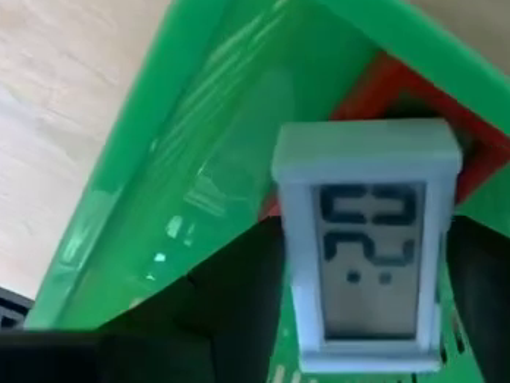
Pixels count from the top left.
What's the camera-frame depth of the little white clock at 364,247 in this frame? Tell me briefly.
Roughly 9.9 cm from the viewpoint.
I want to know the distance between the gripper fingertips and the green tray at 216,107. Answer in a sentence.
Distance is 5.2 cm.
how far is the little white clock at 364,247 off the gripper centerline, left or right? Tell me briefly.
0.1 cm to the left, approximately.
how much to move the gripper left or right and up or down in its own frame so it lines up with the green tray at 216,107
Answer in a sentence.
It's 3.8 cm to the left and 2.2 cm up.
